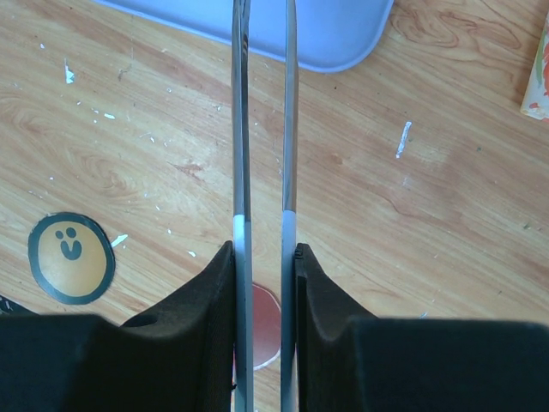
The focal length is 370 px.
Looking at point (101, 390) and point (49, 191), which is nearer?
point (101, 390)

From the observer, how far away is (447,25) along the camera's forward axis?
22.7 centimetres

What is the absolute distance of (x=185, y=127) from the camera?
278mm

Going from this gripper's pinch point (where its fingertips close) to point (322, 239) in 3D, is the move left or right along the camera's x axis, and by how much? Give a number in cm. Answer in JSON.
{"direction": "right", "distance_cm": 3.8}

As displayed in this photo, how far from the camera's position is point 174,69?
266 millimetres

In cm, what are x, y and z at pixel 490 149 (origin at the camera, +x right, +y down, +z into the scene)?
(14.6, -3.8, 24.4)

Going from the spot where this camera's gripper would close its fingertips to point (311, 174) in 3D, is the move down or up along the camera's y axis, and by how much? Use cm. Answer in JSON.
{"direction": "up", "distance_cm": 4.2}

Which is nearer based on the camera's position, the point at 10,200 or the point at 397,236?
the point at 397,236

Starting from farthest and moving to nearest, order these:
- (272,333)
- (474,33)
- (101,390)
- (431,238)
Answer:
(272,333)
(431,238)
(474,33)
(101,390)

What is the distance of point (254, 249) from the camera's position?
296 mm

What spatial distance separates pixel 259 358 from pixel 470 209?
0.21m

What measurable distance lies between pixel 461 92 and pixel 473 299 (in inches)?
6.07

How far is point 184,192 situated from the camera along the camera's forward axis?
11.53 inches

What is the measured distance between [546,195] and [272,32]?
21.7 cm

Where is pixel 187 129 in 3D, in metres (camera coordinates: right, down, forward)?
(-0.065, -0.058, 0.278)

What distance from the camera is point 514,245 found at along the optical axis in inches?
10.19

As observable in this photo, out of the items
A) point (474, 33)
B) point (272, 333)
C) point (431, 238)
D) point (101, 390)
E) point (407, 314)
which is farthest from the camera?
point (272, 333)

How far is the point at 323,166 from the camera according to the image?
0.878 ft

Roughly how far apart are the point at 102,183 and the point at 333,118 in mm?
192

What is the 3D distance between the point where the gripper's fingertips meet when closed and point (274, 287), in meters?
0.16

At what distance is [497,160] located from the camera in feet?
0.80

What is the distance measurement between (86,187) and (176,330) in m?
0.28

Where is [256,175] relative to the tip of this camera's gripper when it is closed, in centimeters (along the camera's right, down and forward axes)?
(-1.2, -4.2, 12.9)

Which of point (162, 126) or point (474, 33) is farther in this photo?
point (162, 126)

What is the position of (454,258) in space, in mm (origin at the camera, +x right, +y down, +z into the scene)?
(134, 39, 270)

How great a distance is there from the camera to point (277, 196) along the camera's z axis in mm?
280
